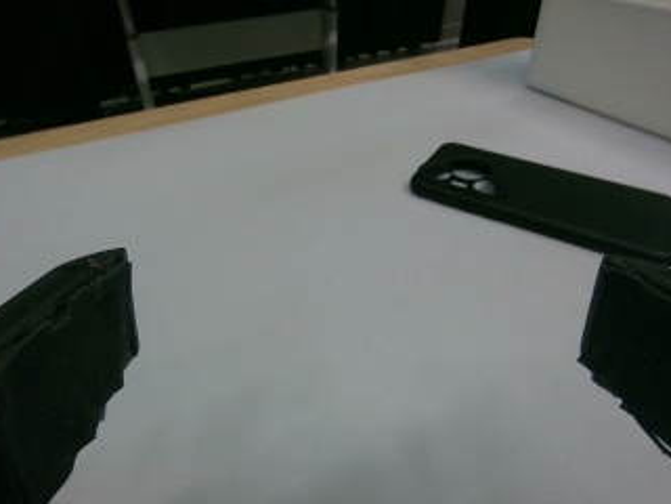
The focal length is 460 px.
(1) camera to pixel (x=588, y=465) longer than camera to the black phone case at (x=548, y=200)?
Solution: no
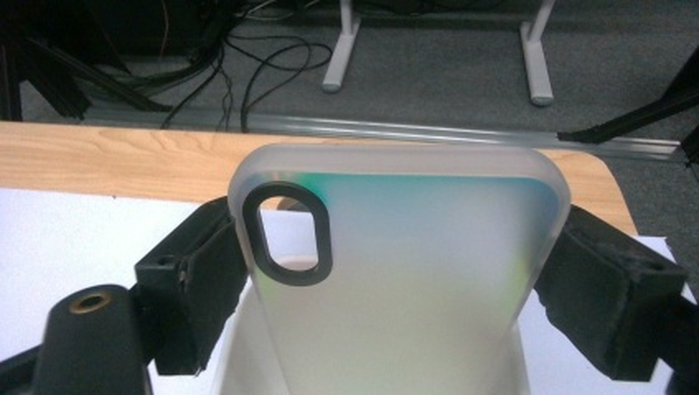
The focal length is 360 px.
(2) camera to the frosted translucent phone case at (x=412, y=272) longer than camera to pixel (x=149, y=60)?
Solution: no
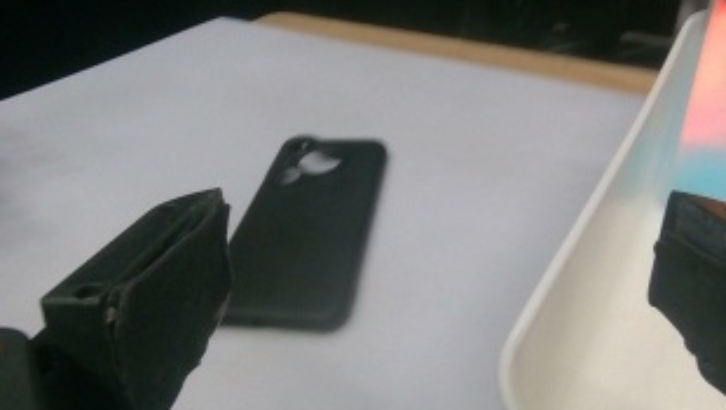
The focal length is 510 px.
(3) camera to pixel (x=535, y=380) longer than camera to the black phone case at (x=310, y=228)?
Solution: no
